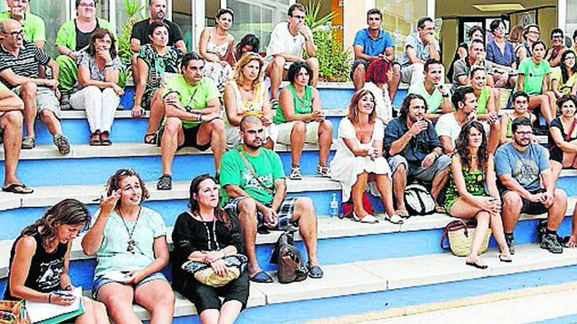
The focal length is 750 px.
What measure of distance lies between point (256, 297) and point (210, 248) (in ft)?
1.26

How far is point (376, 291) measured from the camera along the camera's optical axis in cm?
466

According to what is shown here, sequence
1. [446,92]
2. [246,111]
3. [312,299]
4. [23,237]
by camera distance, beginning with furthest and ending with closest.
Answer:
[446,92] → [246,111] → [312,299] → [23,237]

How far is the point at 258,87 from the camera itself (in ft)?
19.0

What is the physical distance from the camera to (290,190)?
5.39 m

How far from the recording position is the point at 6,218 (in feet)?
14.8

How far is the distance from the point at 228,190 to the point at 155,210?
1.71 feet

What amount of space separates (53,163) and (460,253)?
291cm

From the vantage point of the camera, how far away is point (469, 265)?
16.7 feet

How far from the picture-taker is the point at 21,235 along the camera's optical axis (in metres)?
3.60

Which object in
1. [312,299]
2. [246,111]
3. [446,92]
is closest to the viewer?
[312,299]

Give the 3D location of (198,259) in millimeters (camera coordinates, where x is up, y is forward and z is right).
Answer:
(-540, 4153, -497)

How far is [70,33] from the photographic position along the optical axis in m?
6.47

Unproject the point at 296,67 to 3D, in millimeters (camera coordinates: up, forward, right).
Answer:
(774, 6160, 67)

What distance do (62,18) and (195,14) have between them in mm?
1495

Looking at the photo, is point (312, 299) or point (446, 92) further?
point (446, 92)

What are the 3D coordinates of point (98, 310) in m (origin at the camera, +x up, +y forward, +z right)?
(-0.74, 3.75, -0.95)

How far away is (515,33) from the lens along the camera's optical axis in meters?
10.2

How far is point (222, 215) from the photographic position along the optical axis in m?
4.36

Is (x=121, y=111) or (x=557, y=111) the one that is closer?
(x=121, y=111)

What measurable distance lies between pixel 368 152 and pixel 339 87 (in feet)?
7.04

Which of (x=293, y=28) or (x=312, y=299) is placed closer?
(x=312, y=299)

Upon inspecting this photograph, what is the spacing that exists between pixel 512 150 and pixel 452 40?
38.1ft
